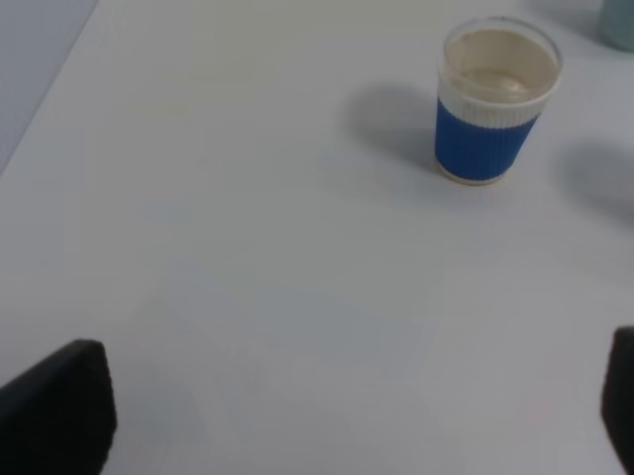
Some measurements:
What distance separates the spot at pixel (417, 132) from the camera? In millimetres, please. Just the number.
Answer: 456
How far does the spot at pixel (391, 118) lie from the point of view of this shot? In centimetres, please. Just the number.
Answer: 46.4
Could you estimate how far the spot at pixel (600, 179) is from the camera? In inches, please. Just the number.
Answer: 16.7
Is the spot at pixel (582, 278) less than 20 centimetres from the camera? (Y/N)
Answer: N
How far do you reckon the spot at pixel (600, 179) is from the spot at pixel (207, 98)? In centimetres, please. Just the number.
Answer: 30.2
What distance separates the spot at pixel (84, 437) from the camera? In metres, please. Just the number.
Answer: 0.112
